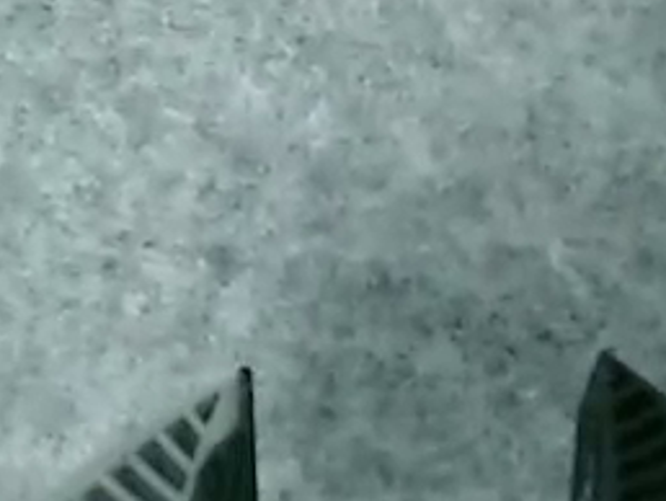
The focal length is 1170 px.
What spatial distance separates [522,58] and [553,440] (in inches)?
1.62

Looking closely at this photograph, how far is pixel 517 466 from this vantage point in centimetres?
12.8

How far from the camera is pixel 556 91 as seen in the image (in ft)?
0.41

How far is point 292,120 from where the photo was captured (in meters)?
0.12

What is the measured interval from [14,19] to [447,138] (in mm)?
47

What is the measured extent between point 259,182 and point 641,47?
1.70 inches

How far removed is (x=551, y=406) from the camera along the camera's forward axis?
127mm

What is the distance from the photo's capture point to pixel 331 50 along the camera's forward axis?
0.12 metres

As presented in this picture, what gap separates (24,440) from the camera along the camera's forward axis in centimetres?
12.5

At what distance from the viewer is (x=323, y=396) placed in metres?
0.13

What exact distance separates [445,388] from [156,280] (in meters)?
0.03

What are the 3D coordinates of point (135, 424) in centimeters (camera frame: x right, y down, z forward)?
(-2.1, 1.8, 12.5)

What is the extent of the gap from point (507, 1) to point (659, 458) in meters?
0.05

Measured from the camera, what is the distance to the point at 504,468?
12.8 cm

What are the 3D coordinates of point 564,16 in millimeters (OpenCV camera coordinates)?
(25, -25, 124)

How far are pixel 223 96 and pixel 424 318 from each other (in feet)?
0.10

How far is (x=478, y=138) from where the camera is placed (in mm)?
125

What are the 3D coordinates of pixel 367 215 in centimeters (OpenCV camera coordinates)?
(0.4, -0.4, 12.5)
